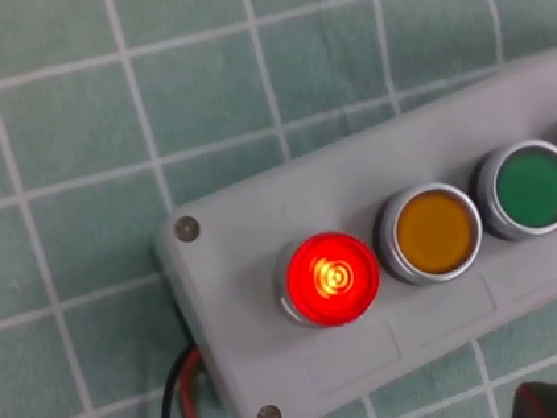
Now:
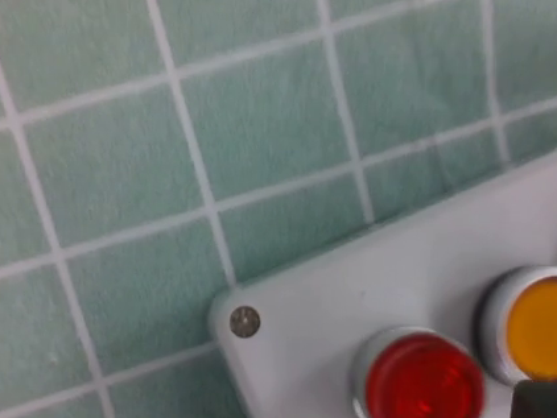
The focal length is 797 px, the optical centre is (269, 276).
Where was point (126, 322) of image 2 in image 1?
[80, 258]
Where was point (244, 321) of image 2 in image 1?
[186, 229]
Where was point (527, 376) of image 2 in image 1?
[416, 268]
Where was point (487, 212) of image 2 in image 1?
[381, 147]
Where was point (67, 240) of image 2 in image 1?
[30, 185]
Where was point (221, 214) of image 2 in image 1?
[164, 166]
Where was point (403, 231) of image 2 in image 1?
[317, 158]
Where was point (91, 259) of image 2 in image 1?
[51, 202]
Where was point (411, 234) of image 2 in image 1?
[323, 161]
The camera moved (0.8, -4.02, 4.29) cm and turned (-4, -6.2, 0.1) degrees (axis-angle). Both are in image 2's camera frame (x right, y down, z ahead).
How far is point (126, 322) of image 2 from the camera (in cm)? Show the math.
Same point in image 1: (80, 258)
Lens distortion: small
Without the rotation = (80, 258) rotated by (4, 6.2, -0.1) degrees = (169, 203)
Parallax in y = 203 - 322 = -119 px
Pixels from centre = 203 - 276 = -73 px
Depth = (focal length * move down - pixels from centre * move ahead) / parallax = (797 * (-4.02) - (-73) * 4.29) / (-119) = (-3203.94 - (-313.17)) / (-119) = -2890.77 / (-119) = 24.3 cm
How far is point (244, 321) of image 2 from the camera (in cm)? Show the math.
Same point in image 1: (186, 229)
Lens distortion: small
Without the rotation = (186, 229) rotated by (4, 6.2, -0.1) degrees = (272, 173)
Parallax in y = 173 - 321 = -148 px
Pixels from centre = 173 - 276 = -103 px
Depth = (focal length * move down - pixels from centre * move ahead) / parallax = (797 * (-4.02) - (-103) * 4.29) / (-148) = (-3203.94 - (-441.87)) / (-148) = -2762.07 / (-148) = 18.7 cm
